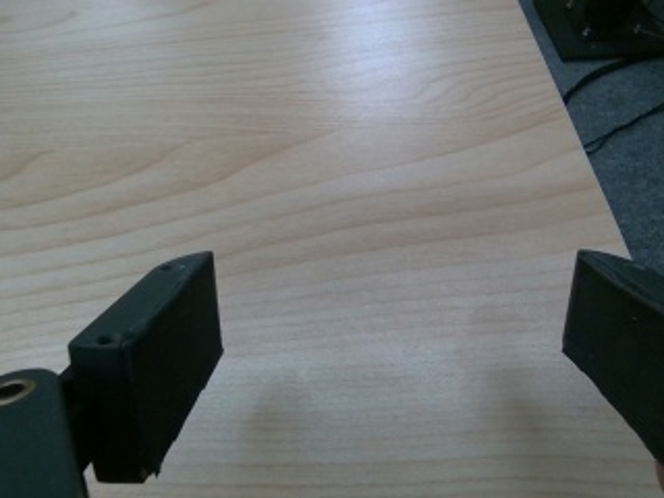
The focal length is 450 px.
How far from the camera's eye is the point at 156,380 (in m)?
0.071

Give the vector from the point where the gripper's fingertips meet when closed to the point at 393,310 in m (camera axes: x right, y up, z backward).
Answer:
(0.003, -0.012, -0.021)

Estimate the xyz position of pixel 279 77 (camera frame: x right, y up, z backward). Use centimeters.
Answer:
(-2.2, 7.2, -19.2)

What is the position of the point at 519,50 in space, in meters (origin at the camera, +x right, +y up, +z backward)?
(0.081, 0.085, -0.189)

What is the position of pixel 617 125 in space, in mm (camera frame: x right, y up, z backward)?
(742, 321, -1125)

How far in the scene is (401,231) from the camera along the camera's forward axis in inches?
5.76

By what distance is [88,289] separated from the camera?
14.4 centimetres

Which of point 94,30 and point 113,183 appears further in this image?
point 94,30

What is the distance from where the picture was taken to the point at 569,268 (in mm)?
134

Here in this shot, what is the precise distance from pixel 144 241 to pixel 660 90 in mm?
1469

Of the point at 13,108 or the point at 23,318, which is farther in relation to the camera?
the point at 13,108

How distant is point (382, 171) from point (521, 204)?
0.160 feet

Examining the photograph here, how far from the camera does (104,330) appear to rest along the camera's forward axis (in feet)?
0.222

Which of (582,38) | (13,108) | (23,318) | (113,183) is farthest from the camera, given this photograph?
(582,38)

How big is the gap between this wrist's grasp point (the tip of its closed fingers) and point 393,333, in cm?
2.5

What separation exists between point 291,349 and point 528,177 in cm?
9.9

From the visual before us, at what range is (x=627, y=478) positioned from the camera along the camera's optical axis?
0.341ft

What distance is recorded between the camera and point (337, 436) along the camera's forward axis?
115 mm

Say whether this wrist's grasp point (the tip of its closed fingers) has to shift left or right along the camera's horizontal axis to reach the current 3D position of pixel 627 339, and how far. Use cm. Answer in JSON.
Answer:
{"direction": "right", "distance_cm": 3.5}

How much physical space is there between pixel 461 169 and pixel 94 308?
128 mm

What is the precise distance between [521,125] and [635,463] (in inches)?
4.59

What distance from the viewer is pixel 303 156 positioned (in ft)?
0.548

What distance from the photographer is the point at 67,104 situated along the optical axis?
193 mm

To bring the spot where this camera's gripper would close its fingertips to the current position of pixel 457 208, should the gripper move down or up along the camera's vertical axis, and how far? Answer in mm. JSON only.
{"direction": "up", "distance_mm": 20}

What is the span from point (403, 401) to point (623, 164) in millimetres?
1193

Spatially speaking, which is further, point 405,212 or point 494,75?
point 494,75

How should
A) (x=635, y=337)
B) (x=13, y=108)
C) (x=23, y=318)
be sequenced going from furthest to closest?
(x=13, y=108)
(x=23, y=318)
(x=635, y=337)
